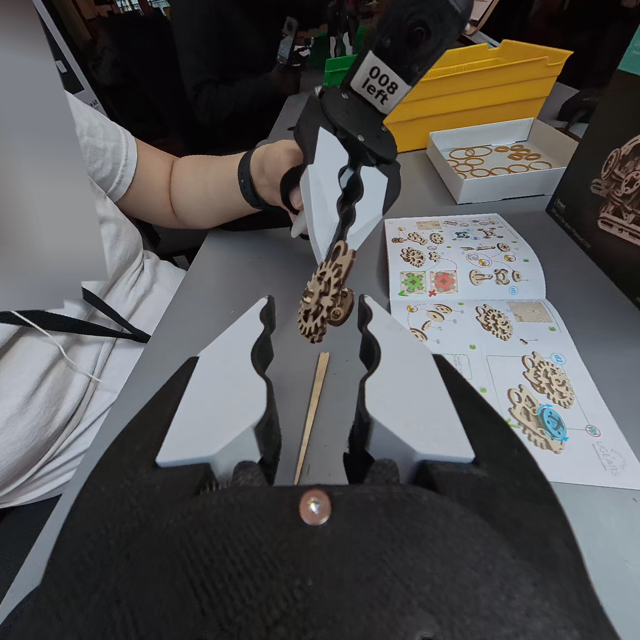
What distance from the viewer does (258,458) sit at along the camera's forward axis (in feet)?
0.245

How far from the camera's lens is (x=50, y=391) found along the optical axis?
234 mm

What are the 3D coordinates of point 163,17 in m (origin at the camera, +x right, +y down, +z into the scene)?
(-0.570, -1.097, 0.975)

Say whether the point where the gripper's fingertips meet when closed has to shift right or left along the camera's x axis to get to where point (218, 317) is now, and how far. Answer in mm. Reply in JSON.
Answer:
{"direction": "left", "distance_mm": 108}

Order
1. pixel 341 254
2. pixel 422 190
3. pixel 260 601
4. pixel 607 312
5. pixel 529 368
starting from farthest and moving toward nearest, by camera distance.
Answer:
pixel 422 190
pixel 607 312
pixel 529 368
pixel 341 254
pixel 260 601

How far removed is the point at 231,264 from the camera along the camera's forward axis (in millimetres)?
349

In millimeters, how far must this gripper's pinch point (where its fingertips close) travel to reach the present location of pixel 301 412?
105

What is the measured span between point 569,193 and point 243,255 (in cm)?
38.6

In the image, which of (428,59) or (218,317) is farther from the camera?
(218,317)

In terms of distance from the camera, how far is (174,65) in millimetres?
1021

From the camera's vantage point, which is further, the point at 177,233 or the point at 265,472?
the point at 177,233

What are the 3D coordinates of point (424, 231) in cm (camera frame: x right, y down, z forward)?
(12.9, -10.8, 33.0)

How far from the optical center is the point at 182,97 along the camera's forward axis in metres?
1.047

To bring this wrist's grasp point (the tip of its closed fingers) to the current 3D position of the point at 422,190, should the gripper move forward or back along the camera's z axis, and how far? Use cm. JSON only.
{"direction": "forward", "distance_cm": 25.4}

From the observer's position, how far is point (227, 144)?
3.585 ft

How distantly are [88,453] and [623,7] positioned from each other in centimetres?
338.2

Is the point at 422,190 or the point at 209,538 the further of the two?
the point at 422,190

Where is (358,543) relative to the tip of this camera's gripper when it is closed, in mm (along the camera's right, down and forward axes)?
(8, 51, -108)

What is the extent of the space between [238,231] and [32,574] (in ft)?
1.233

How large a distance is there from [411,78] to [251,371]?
0.233 meters

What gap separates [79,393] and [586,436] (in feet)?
1.344

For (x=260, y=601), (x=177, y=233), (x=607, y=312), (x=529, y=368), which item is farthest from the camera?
(x=177, y=233)

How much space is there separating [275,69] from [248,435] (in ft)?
4.072

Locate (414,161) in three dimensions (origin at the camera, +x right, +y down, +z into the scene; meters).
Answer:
(0.167, -0.280, 0.473)

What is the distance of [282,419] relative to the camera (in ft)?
0.689

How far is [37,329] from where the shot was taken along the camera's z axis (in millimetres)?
232

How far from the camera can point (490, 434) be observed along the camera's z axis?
0.067 m
